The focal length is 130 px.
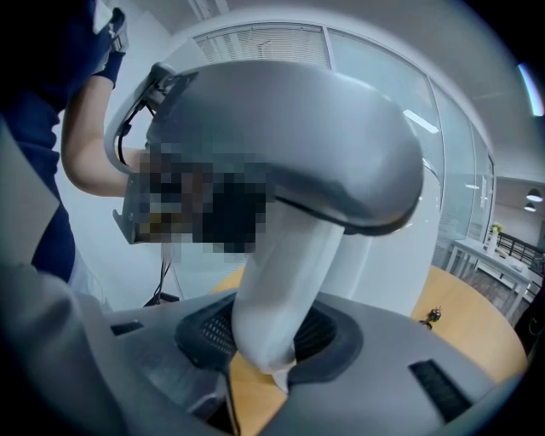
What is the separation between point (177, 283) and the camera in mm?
767

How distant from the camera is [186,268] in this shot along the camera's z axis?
2.472 ft

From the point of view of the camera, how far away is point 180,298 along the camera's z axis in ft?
2.544

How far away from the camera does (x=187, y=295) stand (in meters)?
0.764
